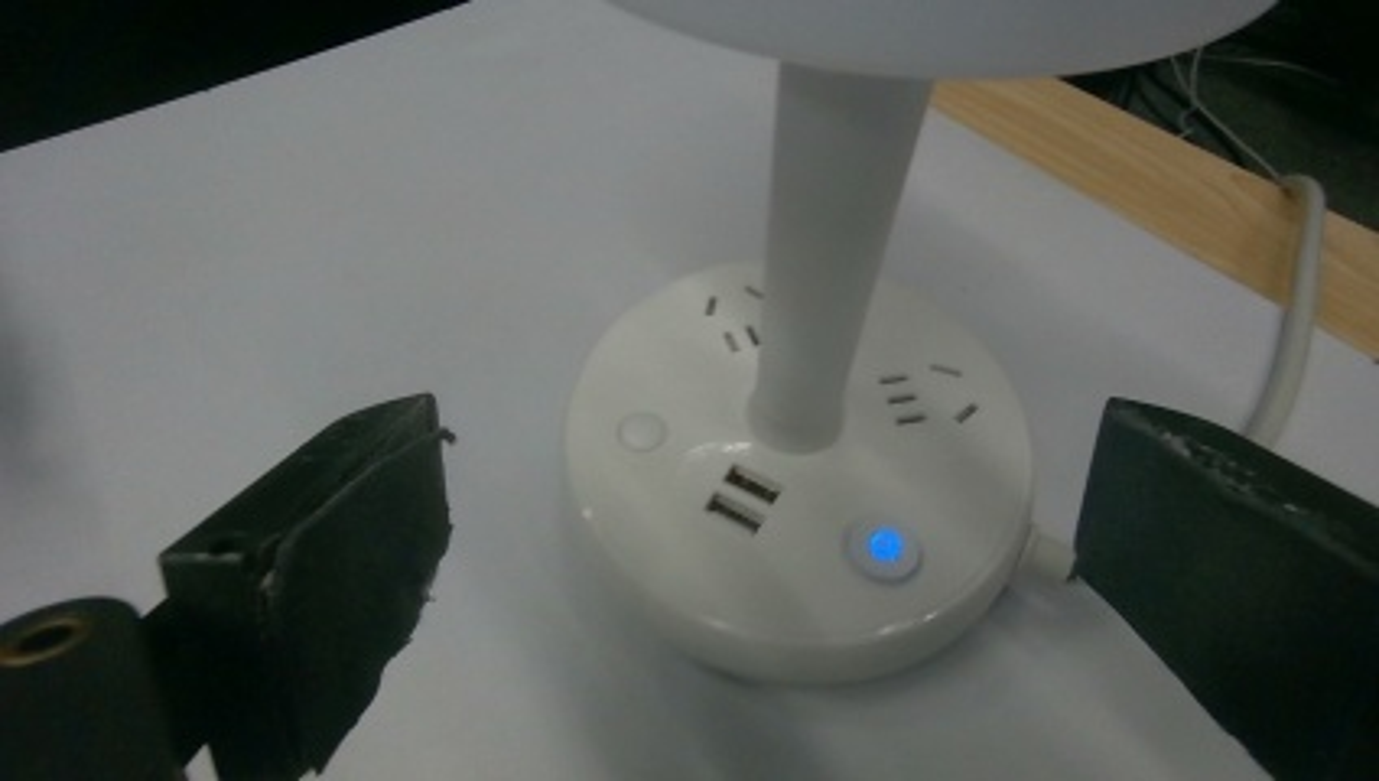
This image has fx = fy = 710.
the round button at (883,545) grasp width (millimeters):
15
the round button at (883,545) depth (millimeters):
155
